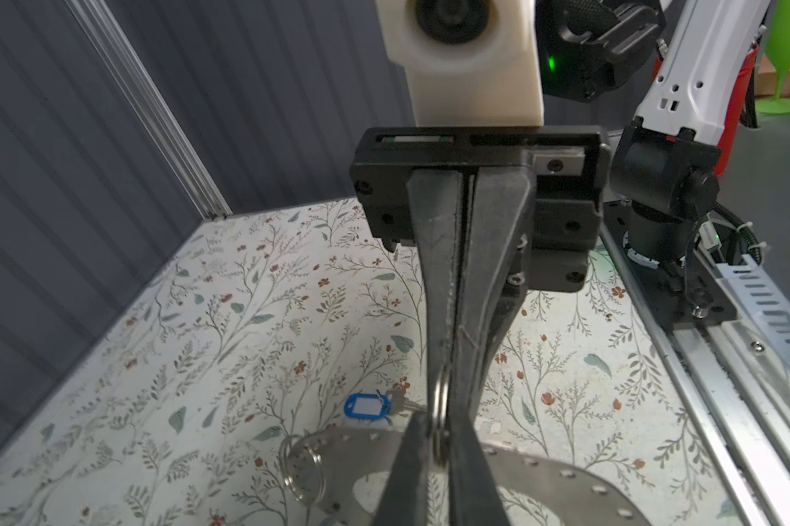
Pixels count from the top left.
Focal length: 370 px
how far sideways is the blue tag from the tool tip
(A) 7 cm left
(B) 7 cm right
A
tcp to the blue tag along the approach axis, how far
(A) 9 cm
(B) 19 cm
B
